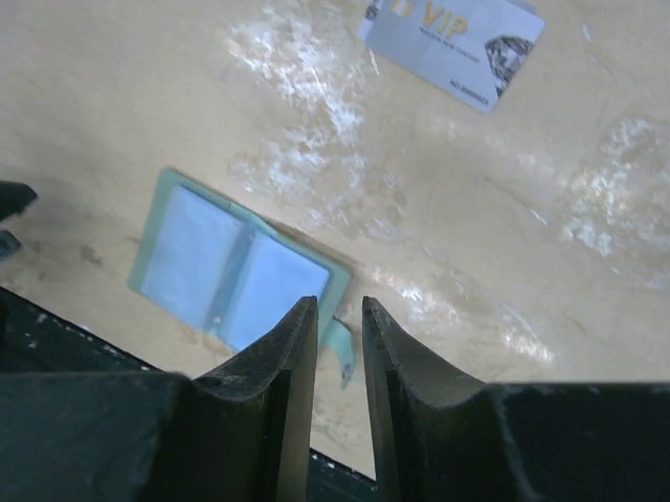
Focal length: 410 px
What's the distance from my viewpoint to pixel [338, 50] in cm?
Estimated at 24.9 centimeters.

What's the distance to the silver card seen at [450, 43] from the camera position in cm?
That's 23.2 centimeters.

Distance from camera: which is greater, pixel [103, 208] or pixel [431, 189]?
Farther: pixel [103, 208]

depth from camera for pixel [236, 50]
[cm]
Close to 26.5 centimeters.

